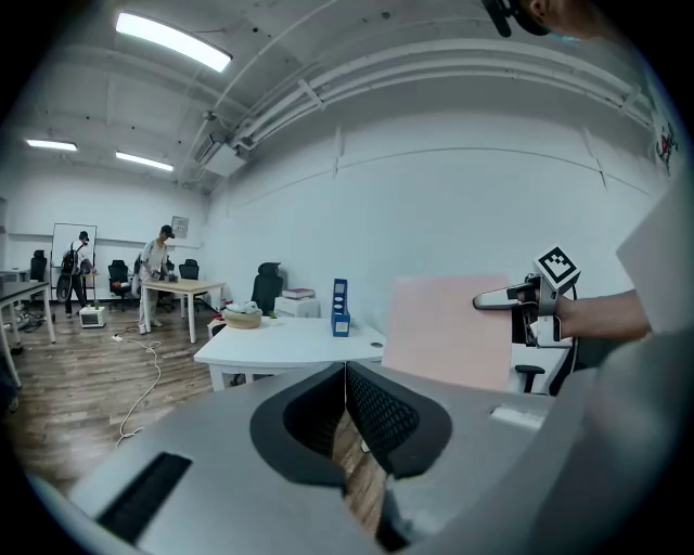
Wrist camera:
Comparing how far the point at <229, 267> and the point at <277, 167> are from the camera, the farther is the point at <229, 267>.
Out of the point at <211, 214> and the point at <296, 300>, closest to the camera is the point at <296, 300>.
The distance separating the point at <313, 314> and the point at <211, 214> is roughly 4.50 meters.
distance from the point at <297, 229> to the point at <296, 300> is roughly 0.86 meters
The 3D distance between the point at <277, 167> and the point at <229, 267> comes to 2.02 meters.
